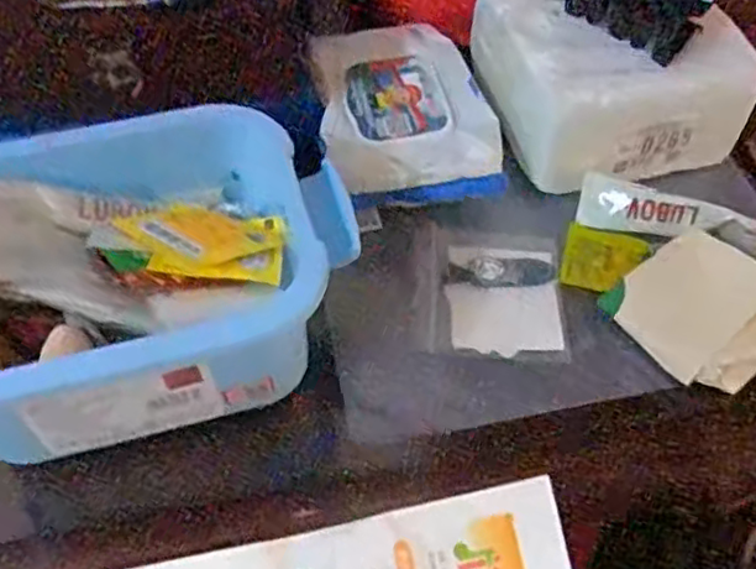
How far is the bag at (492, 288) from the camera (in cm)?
44.1
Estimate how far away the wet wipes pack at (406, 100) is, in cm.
50.1
